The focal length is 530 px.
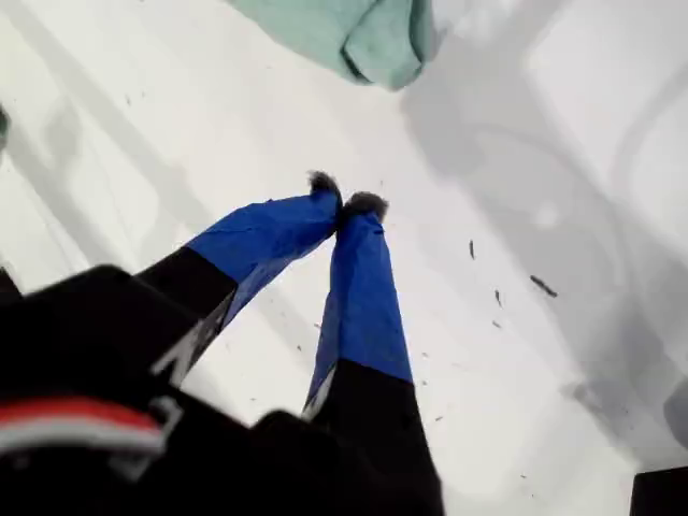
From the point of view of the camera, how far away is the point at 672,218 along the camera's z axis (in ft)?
0.779

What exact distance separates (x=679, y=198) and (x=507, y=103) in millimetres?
87

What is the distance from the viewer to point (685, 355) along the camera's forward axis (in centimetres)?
25.1

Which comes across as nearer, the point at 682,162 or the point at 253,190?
the point at 682,162

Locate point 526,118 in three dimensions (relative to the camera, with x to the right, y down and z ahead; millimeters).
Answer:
(90, -67, 256)

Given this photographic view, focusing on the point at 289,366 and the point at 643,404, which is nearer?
the point at 643,404

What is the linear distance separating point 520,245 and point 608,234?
0.041 metres

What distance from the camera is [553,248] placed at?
26.6cm

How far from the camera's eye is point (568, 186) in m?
0.255

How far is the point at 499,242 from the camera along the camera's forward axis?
280mm

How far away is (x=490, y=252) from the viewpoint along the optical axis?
0.932 ft

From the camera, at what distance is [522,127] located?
25.8 cm

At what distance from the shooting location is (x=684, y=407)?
0.254 m

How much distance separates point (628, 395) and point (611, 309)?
4.5 cm

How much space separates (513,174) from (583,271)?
5.9 cm

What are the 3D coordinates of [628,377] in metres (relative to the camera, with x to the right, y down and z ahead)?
(0.144, 0.060, 0.266)

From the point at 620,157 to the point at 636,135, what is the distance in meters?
0.011

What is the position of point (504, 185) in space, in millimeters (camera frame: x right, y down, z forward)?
(84, -37, 271)

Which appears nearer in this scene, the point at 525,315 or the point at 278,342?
the point at 525,315

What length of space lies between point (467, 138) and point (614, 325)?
0.391 ft

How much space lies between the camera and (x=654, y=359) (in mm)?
259
